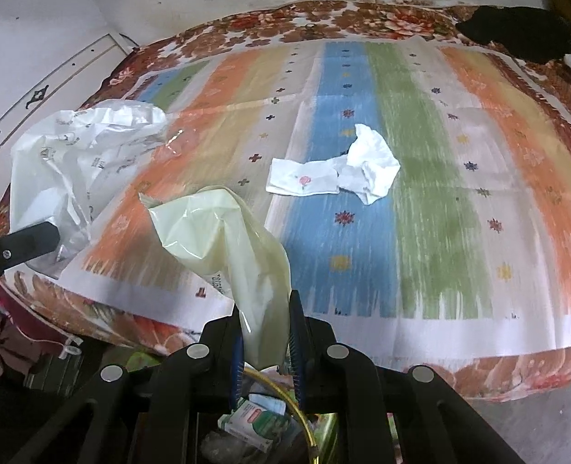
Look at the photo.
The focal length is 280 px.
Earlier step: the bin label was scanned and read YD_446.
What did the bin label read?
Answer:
The bin label read YD_446.
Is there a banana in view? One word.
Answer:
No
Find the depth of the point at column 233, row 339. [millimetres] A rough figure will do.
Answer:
86 millimetres.
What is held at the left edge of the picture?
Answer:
A crumpled white plastic wrapper
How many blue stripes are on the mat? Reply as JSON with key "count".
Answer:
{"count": 1}
